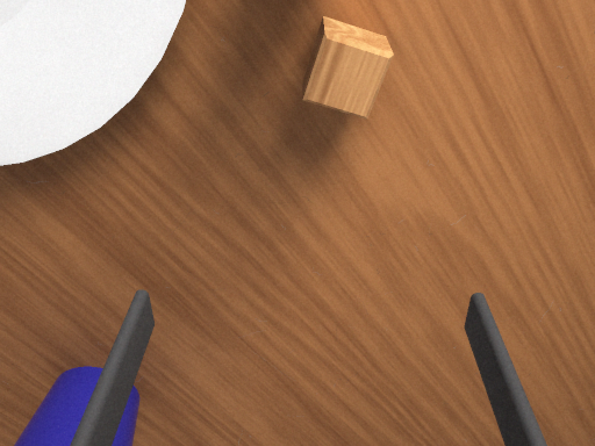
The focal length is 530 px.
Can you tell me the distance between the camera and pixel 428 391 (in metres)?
0.350

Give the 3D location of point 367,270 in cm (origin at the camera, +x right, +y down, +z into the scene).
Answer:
(3.8, 2.6, 29.2)

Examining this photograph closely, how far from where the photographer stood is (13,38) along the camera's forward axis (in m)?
0.217

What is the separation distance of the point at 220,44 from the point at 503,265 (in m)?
0.185

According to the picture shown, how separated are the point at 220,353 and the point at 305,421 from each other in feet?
0.281

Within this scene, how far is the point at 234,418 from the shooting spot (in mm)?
369

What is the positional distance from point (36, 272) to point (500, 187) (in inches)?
9.85

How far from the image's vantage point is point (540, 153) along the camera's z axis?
9.85 inches

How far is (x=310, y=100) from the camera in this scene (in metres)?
0.208

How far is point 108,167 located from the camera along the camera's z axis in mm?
258

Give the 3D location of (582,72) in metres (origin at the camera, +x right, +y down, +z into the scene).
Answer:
(0.122, -0.064, 0.228)

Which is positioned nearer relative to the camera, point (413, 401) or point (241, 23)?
point (241, 23)

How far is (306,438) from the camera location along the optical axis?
381 millimetres

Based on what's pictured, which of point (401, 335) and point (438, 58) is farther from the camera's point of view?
point (401, 335)

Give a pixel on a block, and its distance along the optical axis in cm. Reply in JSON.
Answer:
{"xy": [346, 67], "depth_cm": 20.1}

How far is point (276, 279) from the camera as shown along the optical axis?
0.973 ft

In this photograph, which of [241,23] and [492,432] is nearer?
[241,23]

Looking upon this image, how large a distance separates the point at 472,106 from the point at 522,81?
2.2cm
